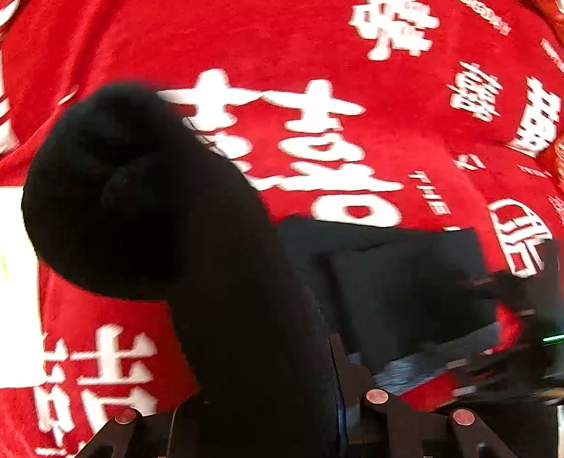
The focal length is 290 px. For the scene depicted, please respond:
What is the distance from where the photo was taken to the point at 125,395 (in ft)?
0.667

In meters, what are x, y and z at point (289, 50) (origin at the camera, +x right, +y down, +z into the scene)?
(0.009, -0.287, 0.394)

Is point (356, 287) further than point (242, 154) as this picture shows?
No

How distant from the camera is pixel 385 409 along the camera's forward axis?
6.7 centimetres

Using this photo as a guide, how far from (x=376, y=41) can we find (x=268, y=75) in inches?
8.29

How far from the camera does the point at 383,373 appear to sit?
24.1 centimetres

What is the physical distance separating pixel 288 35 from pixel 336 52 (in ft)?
0.295

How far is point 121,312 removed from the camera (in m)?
0.244

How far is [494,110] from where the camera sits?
59.0 cm

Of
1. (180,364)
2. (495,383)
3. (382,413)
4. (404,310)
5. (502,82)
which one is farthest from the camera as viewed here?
(502,82)

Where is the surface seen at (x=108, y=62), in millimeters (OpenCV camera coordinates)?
(-263, -264, 323)

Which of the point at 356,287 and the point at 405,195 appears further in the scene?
the point at 405,195

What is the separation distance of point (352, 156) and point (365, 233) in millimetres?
185

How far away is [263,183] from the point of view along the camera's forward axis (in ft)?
1.212

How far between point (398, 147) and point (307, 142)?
20.1 centimetres

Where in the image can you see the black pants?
[182,239]

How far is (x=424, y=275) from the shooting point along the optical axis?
29.2 centimetres

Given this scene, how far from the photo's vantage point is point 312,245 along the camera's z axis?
0.289m
